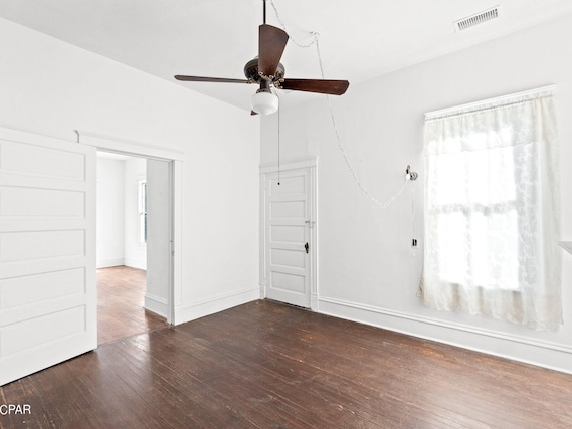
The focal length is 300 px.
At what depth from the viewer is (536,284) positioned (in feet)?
9.08

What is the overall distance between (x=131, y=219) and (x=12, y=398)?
6.51 meters

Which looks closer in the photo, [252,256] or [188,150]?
[188,150]

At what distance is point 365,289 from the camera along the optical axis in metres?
3.88

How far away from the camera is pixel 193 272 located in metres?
4.06

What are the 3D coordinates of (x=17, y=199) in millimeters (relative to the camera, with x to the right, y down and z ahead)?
(-2272, -127, 2512)

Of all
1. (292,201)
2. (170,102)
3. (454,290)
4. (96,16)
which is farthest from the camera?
(292,201)

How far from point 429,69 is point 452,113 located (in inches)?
23.8

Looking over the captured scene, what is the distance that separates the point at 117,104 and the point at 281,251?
9.69ft

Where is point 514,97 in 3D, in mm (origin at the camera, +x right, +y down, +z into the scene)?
(2149, -1099, 2887)

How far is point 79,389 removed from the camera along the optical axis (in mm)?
2366

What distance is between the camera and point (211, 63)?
3.39m

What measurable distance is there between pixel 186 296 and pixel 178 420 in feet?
6.72

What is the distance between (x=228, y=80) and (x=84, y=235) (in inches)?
84.2

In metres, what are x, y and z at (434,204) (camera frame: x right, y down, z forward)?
(1.62, -0.11, 3.32)

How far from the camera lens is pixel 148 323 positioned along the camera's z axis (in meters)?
3.88

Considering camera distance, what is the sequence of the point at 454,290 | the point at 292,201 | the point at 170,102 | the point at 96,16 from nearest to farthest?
the point at 96,16 → the point at 454,290 → the point at 170,102 → the point at 292,201

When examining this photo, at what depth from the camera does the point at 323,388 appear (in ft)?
7.91

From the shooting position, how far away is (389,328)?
3668mm

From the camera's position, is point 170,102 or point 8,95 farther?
point 170,102

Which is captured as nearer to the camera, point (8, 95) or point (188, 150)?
point (8, 95)

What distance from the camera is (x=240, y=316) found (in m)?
4.13

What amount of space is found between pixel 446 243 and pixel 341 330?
157cm
